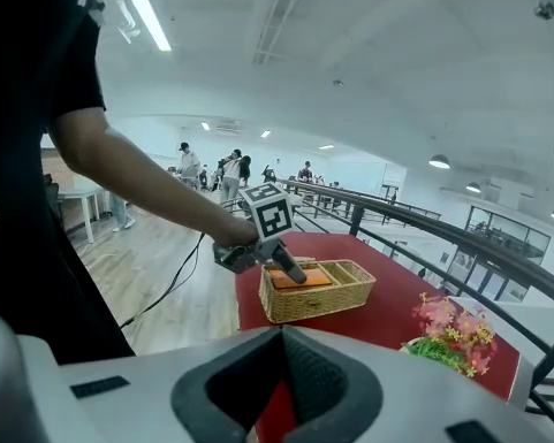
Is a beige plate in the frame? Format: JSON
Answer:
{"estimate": false}
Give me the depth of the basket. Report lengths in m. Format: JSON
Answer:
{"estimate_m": 0.38}
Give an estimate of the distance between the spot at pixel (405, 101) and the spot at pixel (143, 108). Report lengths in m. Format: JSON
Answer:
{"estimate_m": 6.33}
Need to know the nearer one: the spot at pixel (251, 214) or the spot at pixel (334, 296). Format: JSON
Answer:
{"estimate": "spot at pixel (251, 214)"}
